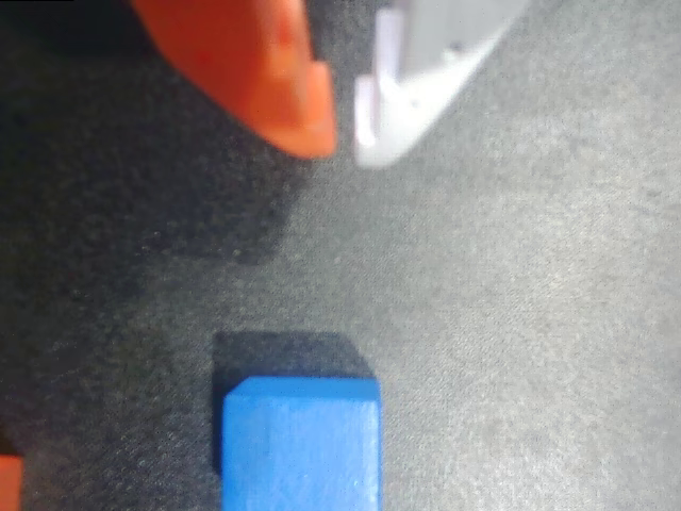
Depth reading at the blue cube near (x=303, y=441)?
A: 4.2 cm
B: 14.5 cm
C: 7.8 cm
B
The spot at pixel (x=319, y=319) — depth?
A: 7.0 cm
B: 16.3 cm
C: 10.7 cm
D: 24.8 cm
B
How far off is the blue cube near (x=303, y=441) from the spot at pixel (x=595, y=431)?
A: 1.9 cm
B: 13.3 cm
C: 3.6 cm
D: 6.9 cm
D
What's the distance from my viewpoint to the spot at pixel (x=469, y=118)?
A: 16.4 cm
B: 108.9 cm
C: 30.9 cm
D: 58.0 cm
A
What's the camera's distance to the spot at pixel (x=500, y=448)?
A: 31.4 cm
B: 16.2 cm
B
